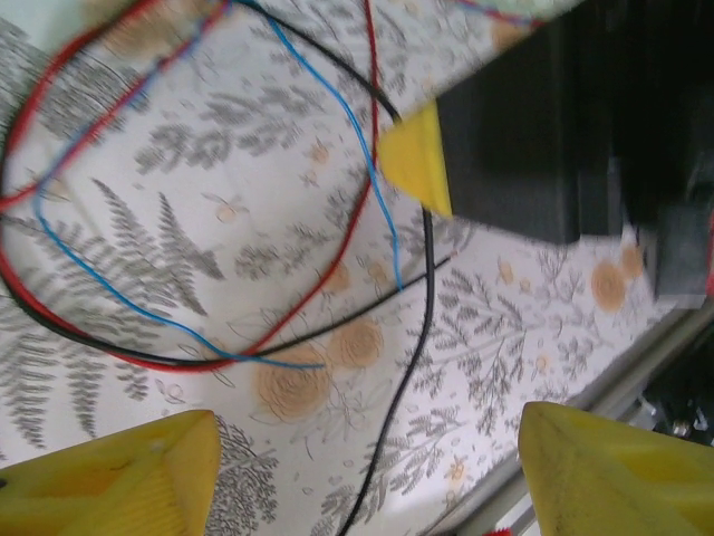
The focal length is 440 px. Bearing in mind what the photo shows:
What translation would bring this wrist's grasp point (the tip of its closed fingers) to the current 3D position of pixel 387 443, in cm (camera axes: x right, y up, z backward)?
(1.3, -6.3, -14.7)

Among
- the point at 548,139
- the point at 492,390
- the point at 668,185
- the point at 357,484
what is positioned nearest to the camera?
the point at 668,185

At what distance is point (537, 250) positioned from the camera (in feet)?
1.02

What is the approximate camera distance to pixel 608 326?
0.34 metres

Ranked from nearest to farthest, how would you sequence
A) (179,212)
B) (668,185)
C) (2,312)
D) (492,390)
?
(668,185)
(2,312)
(179,212)
(492,390)

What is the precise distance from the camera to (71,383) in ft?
0.59

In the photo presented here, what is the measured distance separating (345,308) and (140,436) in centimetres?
16.4

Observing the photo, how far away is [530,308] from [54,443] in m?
0.28

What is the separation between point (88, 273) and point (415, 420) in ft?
0.60

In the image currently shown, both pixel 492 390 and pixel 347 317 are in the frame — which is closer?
pixel 347 317

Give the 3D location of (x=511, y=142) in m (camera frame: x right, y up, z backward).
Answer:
(0.039, 0.033, -0.113)

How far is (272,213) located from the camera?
0.751 ft

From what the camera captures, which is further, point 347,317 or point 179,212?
point 347,317

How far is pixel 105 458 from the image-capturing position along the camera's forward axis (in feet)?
0.24

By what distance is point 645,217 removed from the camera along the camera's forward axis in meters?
0.10

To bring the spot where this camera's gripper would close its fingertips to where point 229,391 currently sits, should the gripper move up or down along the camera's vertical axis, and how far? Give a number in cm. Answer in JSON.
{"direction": "down", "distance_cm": 2.4}

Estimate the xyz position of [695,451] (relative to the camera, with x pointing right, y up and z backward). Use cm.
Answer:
(5.4, -2.9, -6.9)

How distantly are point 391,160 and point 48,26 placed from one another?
6.87 inches

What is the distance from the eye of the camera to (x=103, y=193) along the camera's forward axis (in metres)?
0.20

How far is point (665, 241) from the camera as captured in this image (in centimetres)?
8.9

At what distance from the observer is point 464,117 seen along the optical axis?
0.384 ft

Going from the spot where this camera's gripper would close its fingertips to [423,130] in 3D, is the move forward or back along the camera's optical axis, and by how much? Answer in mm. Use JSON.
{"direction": "forward", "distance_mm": 30}

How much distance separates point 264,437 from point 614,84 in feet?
0.65

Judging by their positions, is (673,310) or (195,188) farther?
(673,310)

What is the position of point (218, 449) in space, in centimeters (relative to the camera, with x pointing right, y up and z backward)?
(-3.2, -4.0, -9.6)

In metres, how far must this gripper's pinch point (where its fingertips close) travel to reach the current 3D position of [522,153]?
0.08
